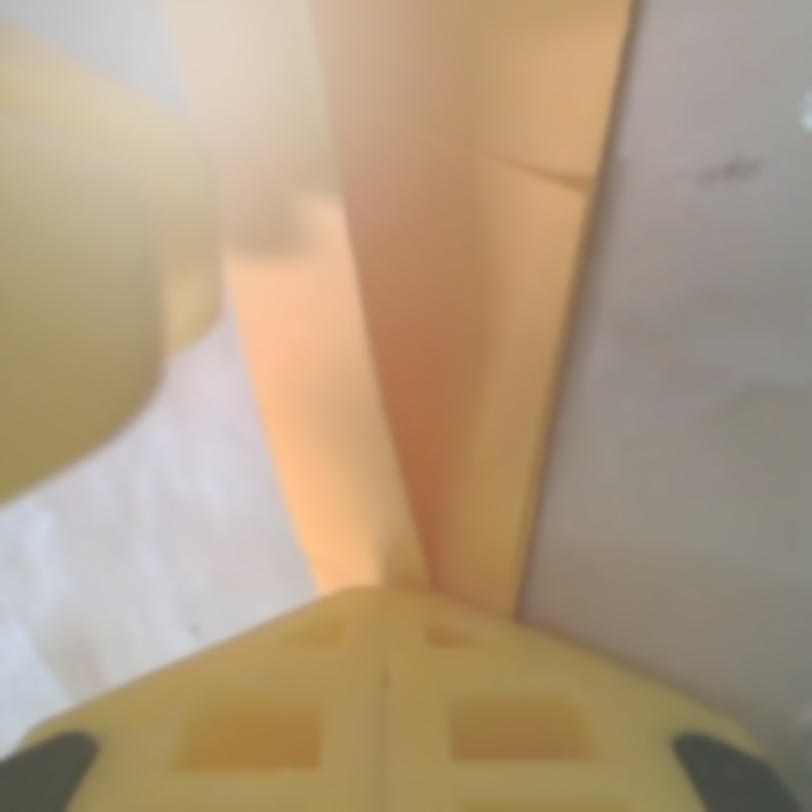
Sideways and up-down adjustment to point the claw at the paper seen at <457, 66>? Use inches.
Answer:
Right by 0.2 inches, up by 2.2 inches.
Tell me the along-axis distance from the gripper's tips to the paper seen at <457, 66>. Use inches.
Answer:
0.3 inches.
